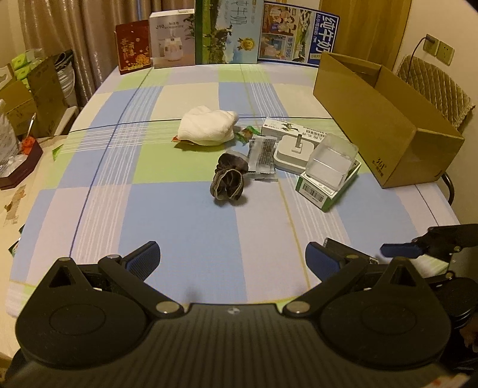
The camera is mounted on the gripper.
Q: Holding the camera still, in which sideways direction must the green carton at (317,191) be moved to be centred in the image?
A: left
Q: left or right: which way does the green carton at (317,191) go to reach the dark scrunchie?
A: left
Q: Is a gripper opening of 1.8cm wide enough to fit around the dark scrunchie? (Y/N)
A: N
